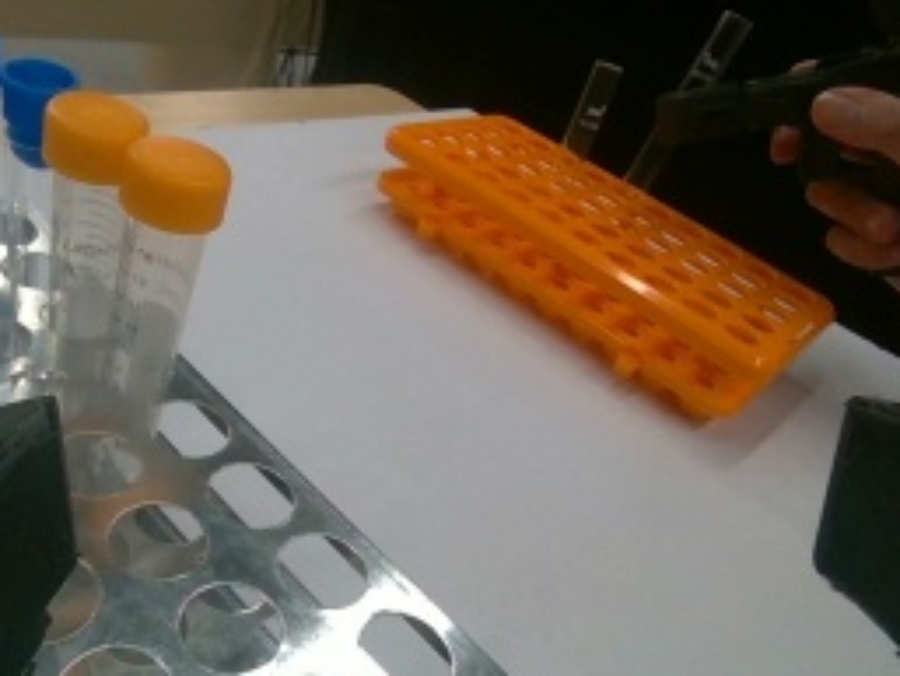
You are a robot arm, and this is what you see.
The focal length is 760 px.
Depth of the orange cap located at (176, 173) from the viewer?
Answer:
Looks like 14 cm.
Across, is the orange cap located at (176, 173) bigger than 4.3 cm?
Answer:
Nope.
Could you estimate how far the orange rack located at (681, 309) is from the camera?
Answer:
Estimated at 35 cm.
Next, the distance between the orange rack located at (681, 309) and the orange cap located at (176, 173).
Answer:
Roughly 28 cm.
